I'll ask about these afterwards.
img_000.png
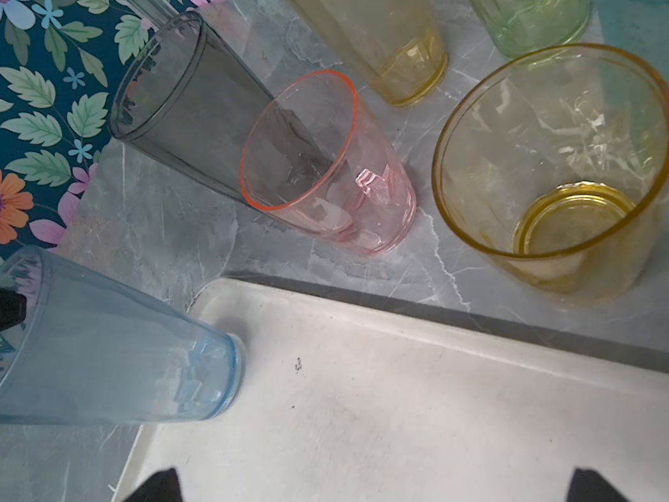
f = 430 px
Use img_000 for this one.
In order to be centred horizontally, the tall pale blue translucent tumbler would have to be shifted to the right.
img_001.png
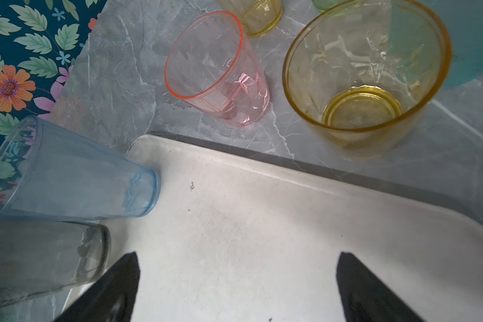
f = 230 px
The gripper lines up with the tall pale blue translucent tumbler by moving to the left.
